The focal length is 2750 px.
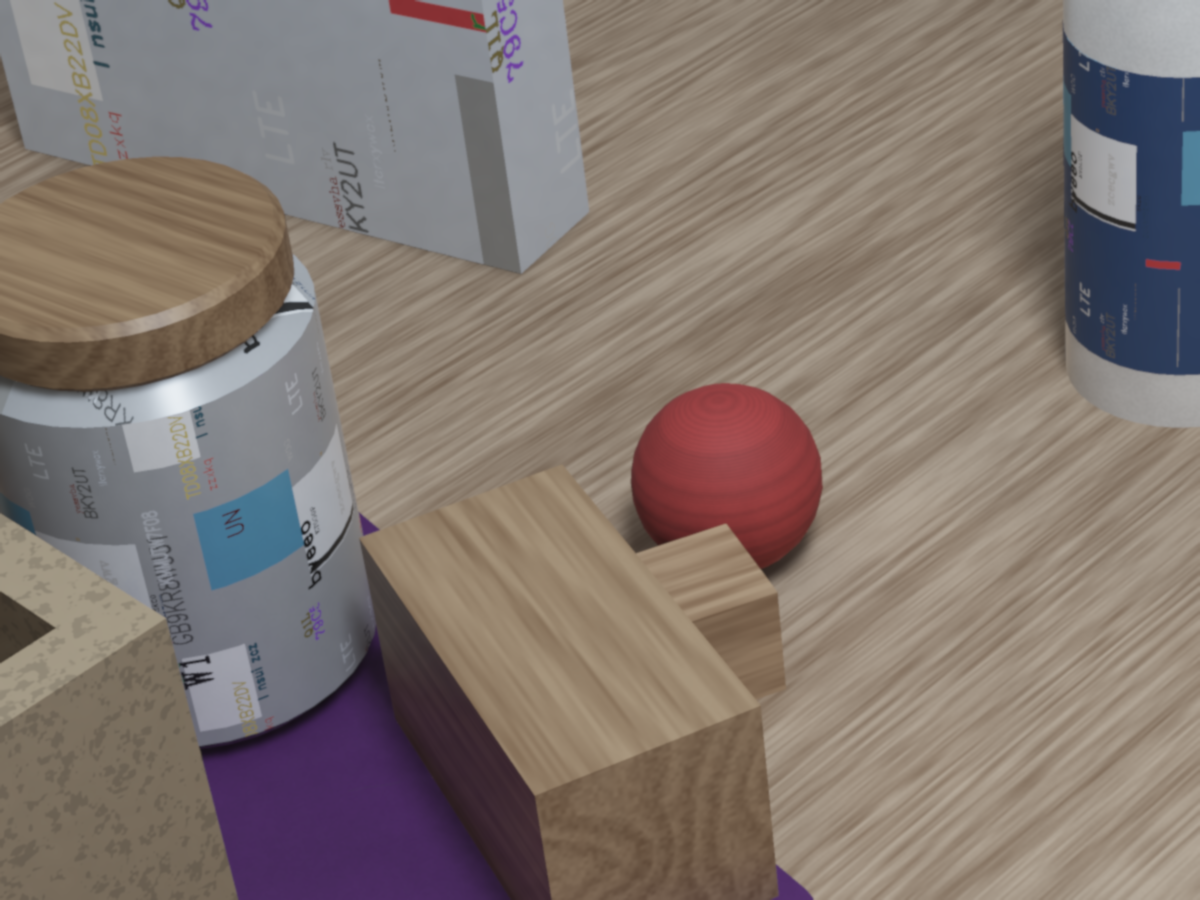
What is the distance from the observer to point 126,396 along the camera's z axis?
53.4 cm

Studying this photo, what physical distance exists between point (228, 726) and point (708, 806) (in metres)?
0.118

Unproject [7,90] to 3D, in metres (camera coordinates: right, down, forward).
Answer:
(-0.183, -0.111, 0.850)

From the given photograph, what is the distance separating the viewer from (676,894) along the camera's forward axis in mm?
524

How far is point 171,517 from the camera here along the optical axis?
1.795 ft

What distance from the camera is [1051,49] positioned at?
0.801m

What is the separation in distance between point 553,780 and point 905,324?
23.3 cm

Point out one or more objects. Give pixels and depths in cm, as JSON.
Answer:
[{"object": "ball", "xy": [728, 470], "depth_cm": 59.2}]

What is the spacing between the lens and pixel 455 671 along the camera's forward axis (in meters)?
0.525

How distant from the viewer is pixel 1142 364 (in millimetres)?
639

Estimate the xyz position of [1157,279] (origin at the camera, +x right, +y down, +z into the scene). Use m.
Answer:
(0.127, -0.039, 0.624)

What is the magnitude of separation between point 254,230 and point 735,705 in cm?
13.7

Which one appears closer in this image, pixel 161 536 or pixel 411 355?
pixel 161 536

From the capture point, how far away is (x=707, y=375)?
2.246 feet

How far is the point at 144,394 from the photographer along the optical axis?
0.534m

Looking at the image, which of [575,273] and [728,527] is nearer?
[728,527]

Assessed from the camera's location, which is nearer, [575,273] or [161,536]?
[161,536]

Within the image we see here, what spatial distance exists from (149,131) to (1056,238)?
0.845 feet
